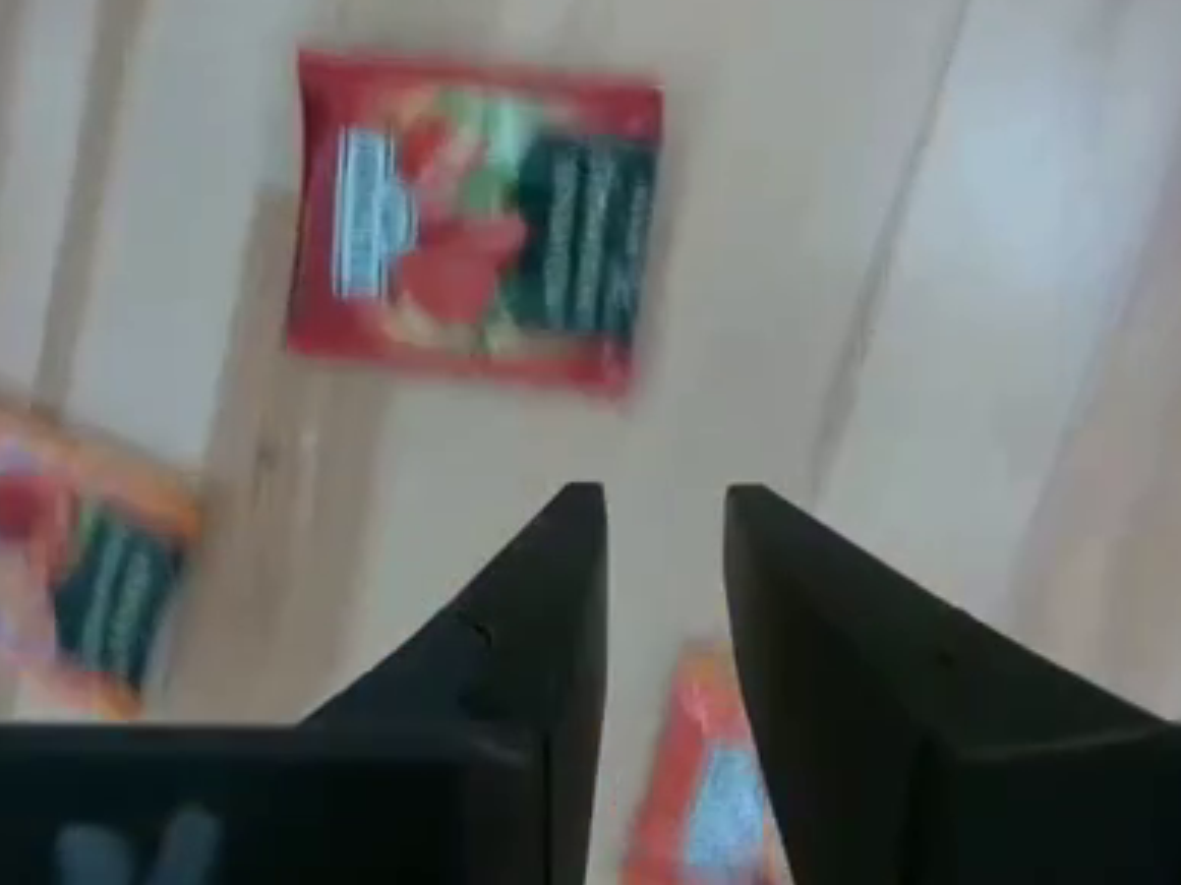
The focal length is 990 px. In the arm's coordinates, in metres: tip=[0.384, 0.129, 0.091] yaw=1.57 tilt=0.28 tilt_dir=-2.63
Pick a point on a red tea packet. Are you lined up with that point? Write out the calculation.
Red tea packet: at (477, 163)
Spot straight below the gripper: (688, 380)
Error right in the picture: about -0.044 m
Error up in the picture: about 0.045 m
Picture right, in the arm's axes = (cos(yaw), sin(yaw)) = (cos(1.57), sin(1.57)) = (0.001, 1.000)
Picture up, in the arm's axes = (-sin(yaw), cos(yaw)) = (-1.000, 0.001)
Move = error right * picture right + error up * picture up = -0.044 * (0.001, 1.000) + 0.045 * (-1.000, 0.001) = (-0.045, -0.044) m
Goal = tip + move = (0.384, 0.129) + (-0.045, -0.044) = (0.339, 0.085) m
Length of the move = sqrt((-0.045)^2 + (-0.044)^2) = 0.063 m
Lined up (within 0.02 m)? 0.063 >= 0.02, so no
